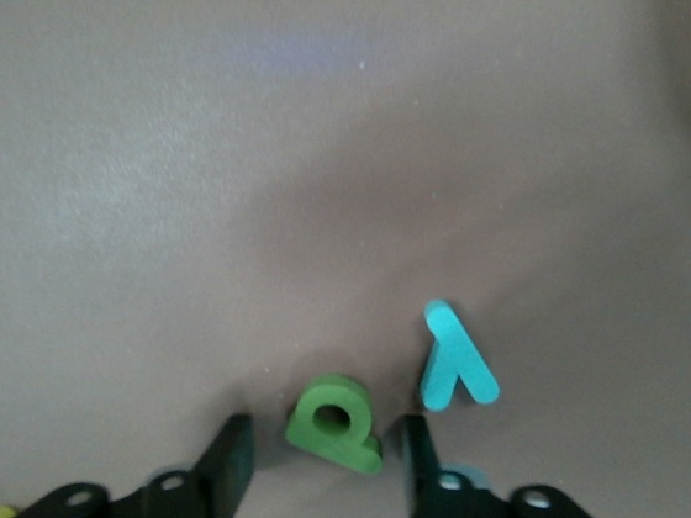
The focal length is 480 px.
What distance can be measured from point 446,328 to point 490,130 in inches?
2.35

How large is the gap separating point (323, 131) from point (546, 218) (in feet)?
0.233

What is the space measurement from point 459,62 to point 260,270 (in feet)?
0.275

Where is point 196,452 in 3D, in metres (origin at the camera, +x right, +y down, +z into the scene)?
(-0.049, 0.064, 0.157)

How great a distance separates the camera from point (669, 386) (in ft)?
0.492

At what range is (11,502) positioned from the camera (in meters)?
0.162

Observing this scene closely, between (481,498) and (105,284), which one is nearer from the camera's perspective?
(481,498)

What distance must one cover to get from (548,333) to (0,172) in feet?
0.566

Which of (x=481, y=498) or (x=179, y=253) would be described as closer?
(x=481, y=498)

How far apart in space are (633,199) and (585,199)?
0.58 inches

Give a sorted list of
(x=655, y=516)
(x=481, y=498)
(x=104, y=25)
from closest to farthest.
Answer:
(x=481, y=498)
(x=104, y=25)
(x=655, y=516)

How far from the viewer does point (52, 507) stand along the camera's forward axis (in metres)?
0.106

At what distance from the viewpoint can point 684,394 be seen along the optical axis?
15.0 centimetres

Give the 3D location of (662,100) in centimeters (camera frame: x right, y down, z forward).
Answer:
(9.2, -4.6, 13.4)

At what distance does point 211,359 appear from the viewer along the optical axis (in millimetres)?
152

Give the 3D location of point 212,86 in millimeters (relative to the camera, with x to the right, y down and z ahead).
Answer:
(-38, -49, 138)

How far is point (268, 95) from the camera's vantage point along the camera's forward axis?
138 millimetres

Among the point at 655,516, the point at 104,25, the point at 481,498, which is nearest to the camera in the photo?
the point at 481,498

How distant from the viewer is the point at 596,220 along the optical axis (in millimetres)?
141

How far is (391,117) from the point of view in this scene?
13.8cm

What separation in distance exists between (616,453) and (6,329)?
0.201 metres

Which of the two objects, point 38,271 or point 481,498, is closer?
point 481,498

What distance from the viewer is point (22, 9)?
135 millimetres
